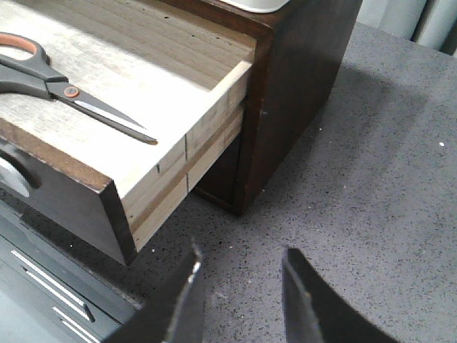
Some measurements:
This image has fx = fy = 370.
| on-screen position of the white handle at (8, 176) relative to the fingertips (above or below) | above |
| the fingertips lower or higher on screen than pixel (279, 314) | higher |
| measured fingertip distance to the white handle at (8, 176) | 146 mm |
